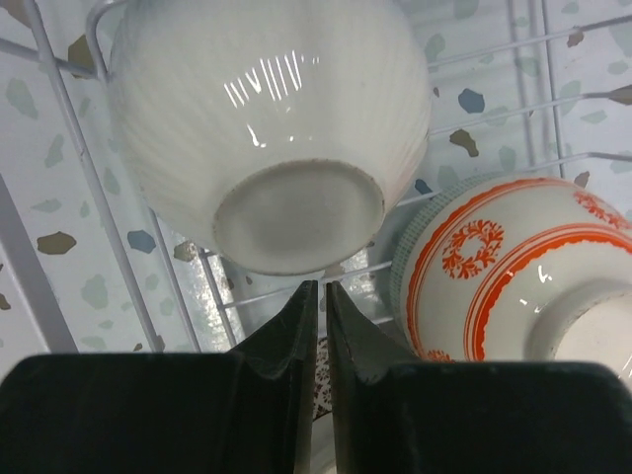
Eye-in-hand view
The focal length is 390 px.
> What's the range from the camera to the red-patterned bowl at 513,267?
~5.6 inches
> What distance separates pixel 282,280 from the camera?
~8.8 inches
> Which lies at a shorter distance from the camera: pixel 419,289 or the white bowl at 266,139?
The white bowl at 266,139
